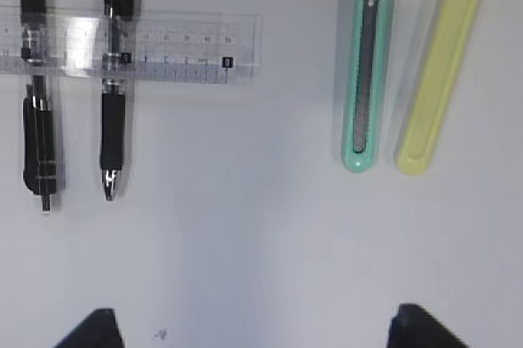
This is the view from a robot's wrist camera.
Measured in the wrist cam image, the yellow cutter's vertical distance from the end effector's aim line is 0.8 inches up.
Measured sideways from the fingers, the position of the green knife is 2.4 inches to the right.
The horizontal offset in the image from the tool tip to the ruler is 3.0 inches to the left.
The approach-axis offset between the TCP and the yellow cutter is 7.1 inches.
